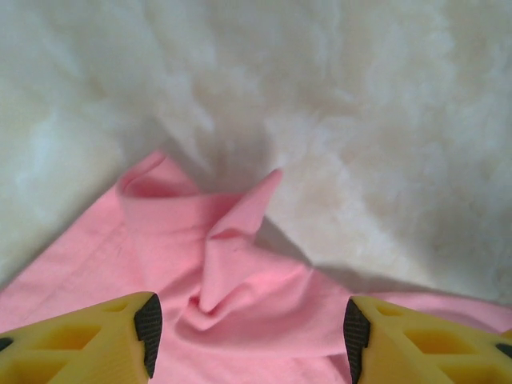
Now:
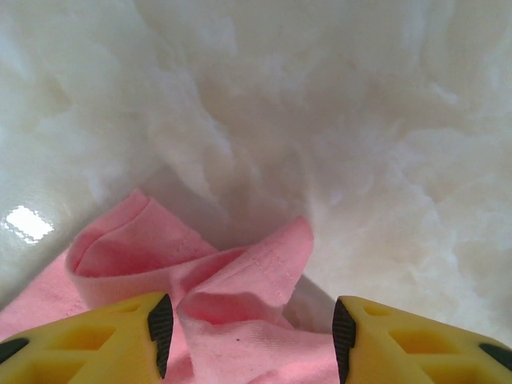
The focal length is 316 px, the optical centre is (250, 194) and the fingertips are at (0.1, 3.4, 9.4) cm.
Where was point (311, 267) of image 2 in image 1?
[270, 210]
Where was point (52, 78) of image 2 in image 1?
[95, 77]
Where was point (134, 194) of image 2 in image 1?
[154, 153]
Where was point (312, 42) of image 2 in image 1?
[262, 60]
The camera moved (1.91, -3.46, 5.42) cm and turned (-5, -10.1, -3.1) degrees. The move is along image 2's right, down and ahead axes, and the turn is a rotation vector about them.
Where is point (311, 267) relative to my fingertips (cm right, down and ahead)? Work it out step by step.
Same point in image 1: (270, 210)
Lens distortion: small
With the camera's turn undone = (270, 210) rotated by (5, 10.1, 3.1) degrees = (327, 185)
Parallax in y = 185 - 267 = -82 px
Pixels from centre = 185 - 194 = -9 px
Depth = (focal length × move down - pixels from centre × move ahead) / parallax = (316 × (-3.46) - (-9) × 5.42) / (-82) = (-1093.36 - (-48.78)) / (-82) = -1044.58 / (-82) = 12.7 cm
Right of the camera = (x - centre x) × depth / focal length = (311 - 250) × 12.7 / 316 = 2.5 cm
Down from the camera = (y - centre y) × depth / focal length = (267 - 194) × 12.7 / 316 = 2.9 cm
From the fingertips = (right, down, depth) - fingertips = (2.5, 2.9, 12.7) - (0.1, 3.4, 9.4) = (2.4, -0.5, 3.3) cm
Between the fingers? no
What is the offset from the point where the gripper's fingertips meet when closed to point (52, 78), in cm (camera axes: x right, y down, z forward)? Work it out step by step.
Same point in image 1: (95, 77)
Lens distortion: small
With the camera's turn undone = (95, 77) rotated by (5, 10.1, 3.1) degrees = (162, 47)
Parallax in x = 162 - 52 = 110 px
Pixels from centre = 162 - 250 = -88 px
Depth = (focal length × move right - pixels from centre × move ahead) / parallax = (316 × 1.91 - (-88) × 5.42) / 110 = (603.56 - (-476.96)) / 110 = 1080.52 / 110 = 9.8 cm
Right of the camera ≈ -6.3 cm
Down from the camera ≈ -3.7 cm
From the fingertips = (right, down, depth) - fingertips = (-6.3, -3.7, 9.8) - (0.1, 3.4, 9.4) = (-6.4, -7.1, 0.4) cm
Between the fingers? no
